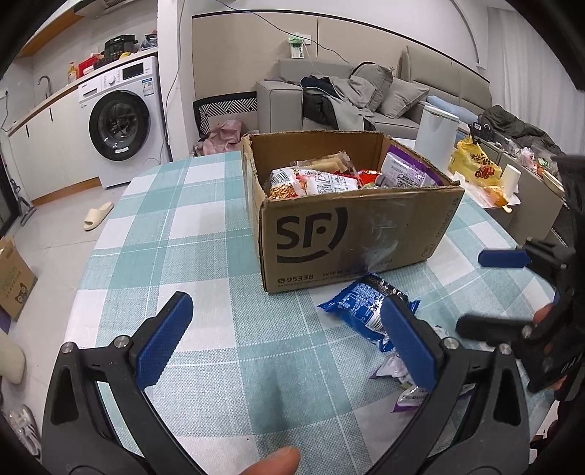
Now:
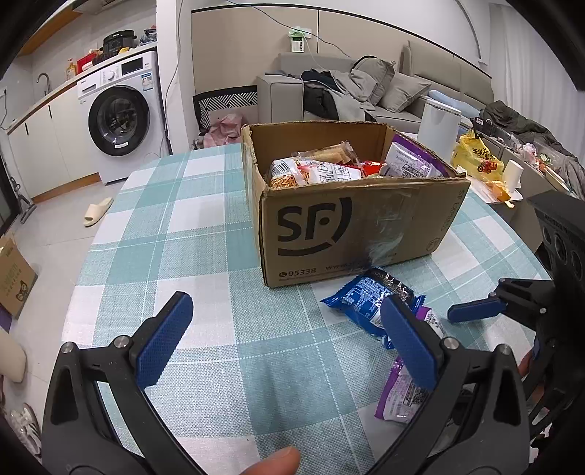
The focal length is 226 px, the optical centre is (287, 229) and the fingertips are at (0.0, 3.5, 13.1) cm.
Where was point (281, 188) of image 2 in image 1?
[280, 199]
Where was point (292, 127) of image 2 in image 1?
[291, 137]
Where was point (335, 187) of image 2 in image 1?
[331, 198]
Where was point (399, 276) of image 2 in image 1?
[394, 282]
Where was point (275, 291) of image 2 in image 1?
[274, 297]
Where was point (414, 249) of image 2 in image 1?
[409, 255]
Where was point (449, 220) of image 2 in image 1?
[443, 227]
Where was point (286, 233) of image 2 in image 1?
[284, 241]
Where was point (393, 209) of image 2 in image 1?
[388, 217]
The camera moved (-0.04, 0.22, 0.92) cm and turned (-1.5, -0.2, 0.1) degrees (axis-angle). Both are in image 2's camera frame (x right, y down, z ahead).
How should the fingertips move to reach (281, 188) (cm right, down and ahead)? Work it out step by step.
In image 1: (280, 199)
Lens distortion: small
With the camera's turn undone = (280, 199) rotated by (1.5, 0.2, -0.1) degrees = (281, 193)
Parallax in y = 193 − 188 = 5 px, too small to triangulate
Depth ≈ 15.7 cm
Right of the camera = (x − centre x) × depth ÷ focal length = (281 − 287) × 15.7 ÷ 226 = -0.4 cm
Down from the camera = (y − centre y) × depth ÷ focal length = (188 − 229) × 15.7 ÷ 226 = -2.8 cm
Offset = (right, down, depth) − fingertips = (-0.4, -2.8, 15.7) − (0.0, 3.5, 13.1) = (-0.4, -6.3, 2.6) cm
Between the fingers? no
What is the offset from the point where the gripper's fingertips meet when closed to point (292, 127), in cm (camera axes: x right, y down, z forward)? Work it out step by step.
In image 1: (291, 137)
Lens distortion: small
With the camera's turn undone = (291, 137) rotated by (1.5, 0.2, -0.1) degrees = (292, 130)
Parallax in y = 130 − 127 = 3 px, too small to triangulate
Depth ≈ 29.9 cm
Right of the camera ≈ 0.8 cm
Down from the camera ≈ -14.6 cm
Offset = (right, down, depth) − fingertips = (0.8, -14.6, 29.9) − (0.0, 3.5, 13.1) = (0.8, -18.1, 16.8) cm
Between the fingers? no
